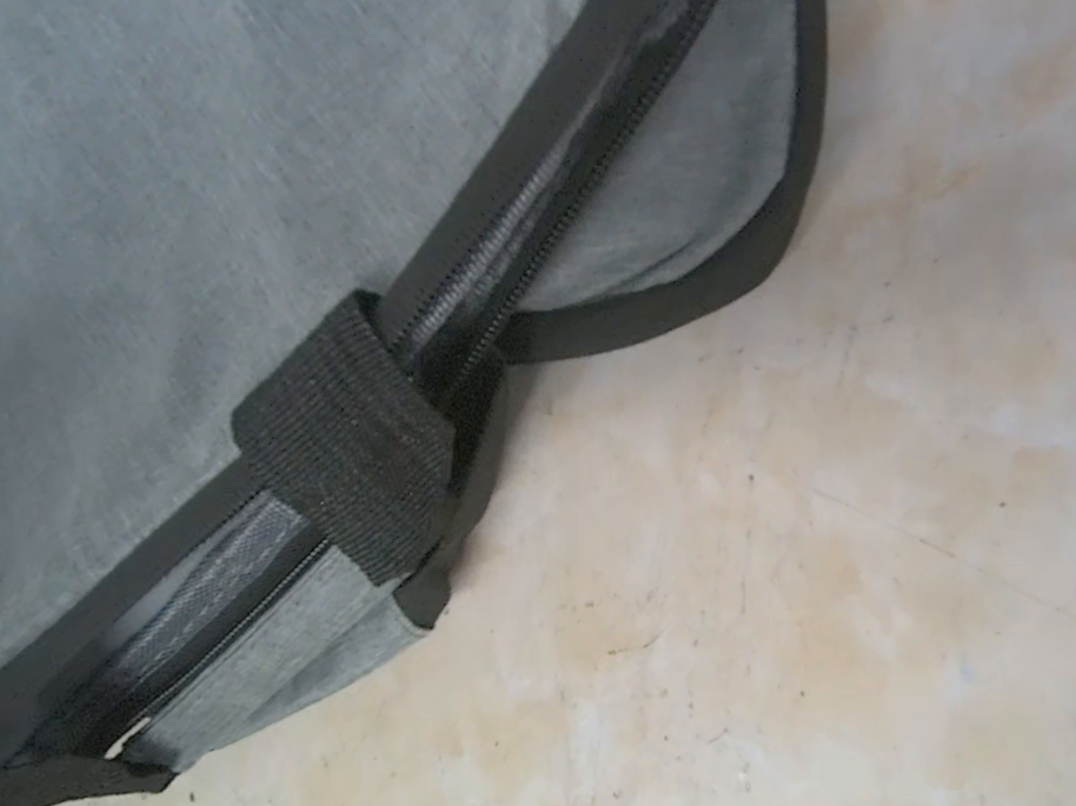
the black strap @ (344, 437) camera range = 6.0 inches
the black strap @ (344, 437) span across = 1.7 inches
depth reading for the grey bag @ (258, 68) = 6.5 inches
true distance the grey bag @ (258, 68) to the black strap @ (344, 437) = 2.9 inches
